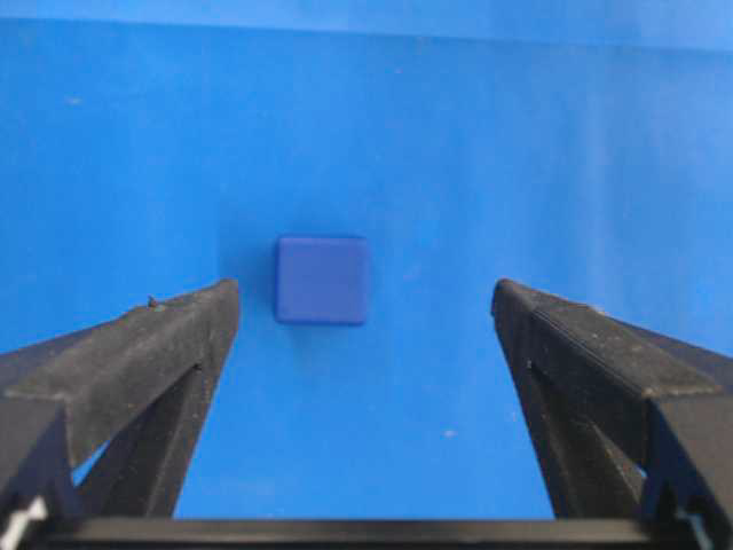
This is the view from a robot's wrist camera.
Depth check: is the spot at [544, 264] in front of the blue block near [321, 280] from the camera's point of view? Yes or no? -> no
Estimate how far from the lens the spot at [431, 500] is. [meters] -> It's 0.346 meters away.
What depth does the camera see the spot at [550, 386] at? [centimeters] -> It's about 13.8 centimeters away.
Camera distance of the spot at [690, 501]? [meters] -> 0.086 meters.
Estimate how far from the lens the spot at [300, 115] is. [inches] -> The spot at [300, 115] sits about 13.4 inches away.
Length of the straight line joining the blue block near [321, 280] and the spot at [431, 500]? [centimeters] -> Around 12.6 centimeters.
